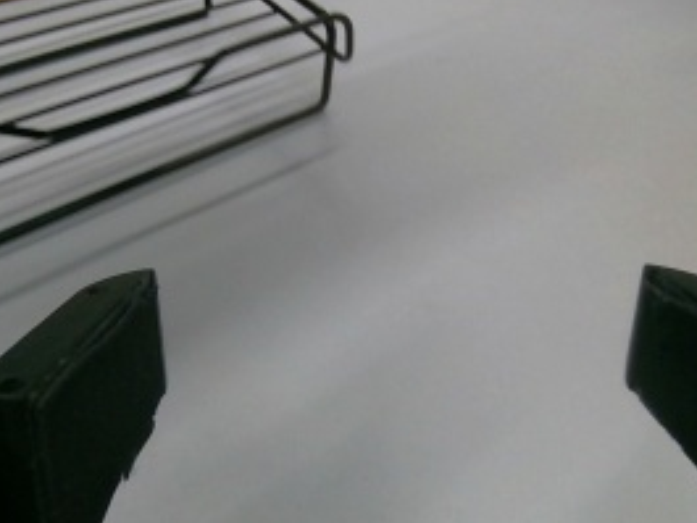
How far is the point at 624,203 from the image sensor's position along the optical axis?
24.4 cm

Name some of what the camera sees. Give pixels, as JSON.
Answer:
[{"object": "wire rack", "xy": [46, 93]}]

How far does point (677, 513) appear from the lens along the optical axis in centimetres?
16.1

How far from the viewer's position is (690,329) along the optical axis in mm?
80

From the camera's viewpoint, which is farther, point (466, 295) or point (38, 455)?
point (466, 295)

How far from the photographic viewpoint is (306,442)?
16.6 cm

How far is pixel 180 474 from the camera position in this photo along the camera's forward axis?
0.517 feet

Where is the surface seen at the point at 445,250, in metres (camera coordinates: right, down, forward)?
(0.037, -0.004, 0.219)

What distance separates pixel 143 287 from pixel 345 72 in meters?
0.23

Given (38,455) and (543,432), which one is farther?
(543,432)

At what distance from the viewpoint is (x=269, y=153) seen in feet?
0.81

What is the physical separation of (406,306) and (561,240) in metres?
0.07

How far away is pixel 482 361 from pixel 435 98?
147mm

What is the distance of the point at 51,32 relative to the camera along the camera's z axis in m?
0.29

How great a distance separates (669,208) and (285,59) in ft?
0.64

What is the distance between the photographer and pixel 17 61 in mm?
268

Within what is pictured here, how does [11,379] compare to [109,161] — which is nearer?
[11,379]

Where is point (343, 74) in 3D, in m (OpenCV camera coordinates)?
(-0.003, -0.095, 0.290)
